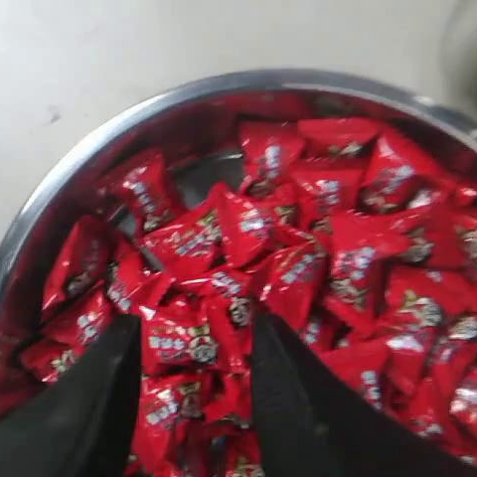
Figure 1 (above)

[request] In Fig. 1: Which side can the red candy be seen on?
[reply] Left.
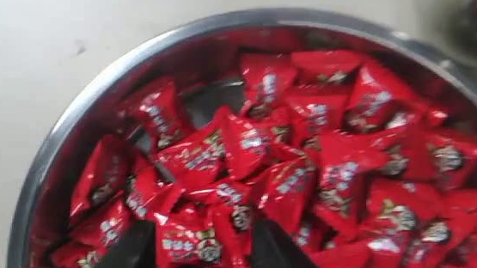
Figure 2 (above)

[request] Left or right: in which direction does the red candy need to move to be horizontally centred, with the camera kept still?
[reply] Right.
